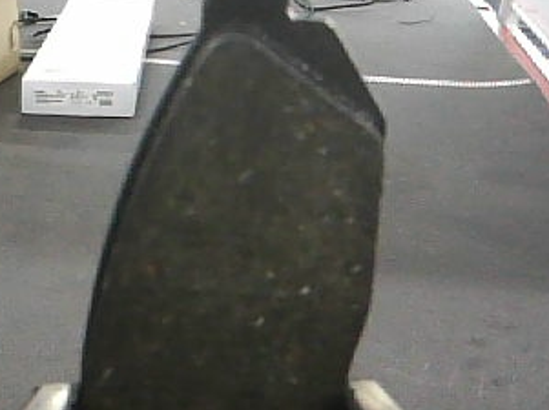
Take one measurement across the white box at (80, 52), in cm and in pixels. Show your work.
Physical size ≈ 14.2 cm
Edges: (38, 51), (144, 56)
Size in the image = √((144 - 38)² + (56 - 51)²) = 106 px
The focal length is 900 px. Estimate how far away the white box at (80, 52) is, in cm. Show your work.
Depth = focal length × physical size / size in the image = 900 × 14.2 / 106 = 120.6 cm
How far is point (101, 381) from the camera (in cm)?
11.4
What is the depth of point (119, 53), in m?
1.218
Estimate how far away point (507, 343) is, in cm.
67.0
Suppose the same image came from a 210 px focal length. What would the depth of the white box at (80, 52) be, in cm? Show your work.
Depth = focal length × physical size / size in the image = 210 × 14.2 / 106 = 28.1 cm
